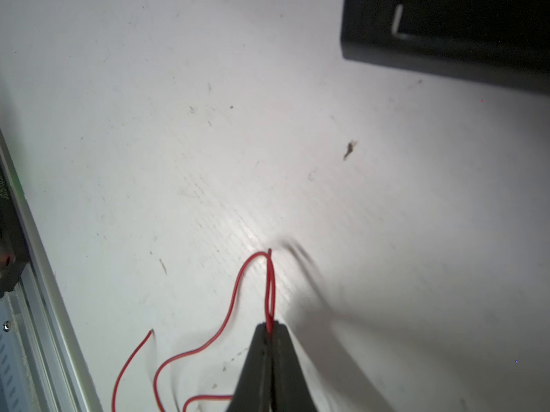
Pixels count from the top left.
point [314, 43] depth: 10.8 centimeters
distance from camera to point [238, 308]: 12.2 centimeters
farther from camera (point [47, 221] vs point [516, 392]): point [47, 221]
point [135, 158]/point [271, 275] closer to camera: point [271, 275]
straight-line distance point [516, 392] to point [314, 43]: 14.4 centimeters
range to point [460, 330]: 8.4 centimeters
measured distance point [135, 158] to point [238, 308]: 12.0 centimeters
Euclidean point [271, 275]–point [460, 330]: 7.3 centimeters
